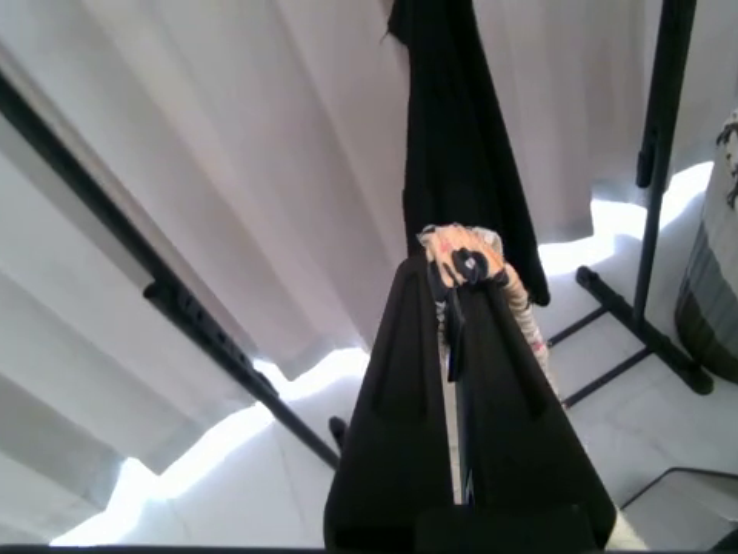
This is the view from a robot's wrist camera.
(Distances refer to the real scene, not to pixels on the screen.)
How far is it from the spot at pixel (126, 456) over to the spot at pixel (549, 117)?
roughly 123.6 cm
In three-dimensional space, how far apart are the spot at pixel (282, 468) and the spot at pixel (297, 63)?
roughly 85.7 cm
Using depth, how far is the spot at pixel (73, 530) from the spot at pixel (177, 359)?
roughly 49.7 cm
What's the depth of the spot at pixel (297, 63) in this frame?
roughly 79.2 cm
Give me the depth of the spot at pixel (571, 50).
roughly 97.4 cm
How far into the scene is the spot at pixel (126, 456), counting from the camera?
roughly 119.8 cm
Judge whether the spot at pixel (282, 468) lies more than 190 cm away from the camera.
no
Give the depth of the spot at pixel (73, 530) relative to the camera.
roughly 118.4 cm
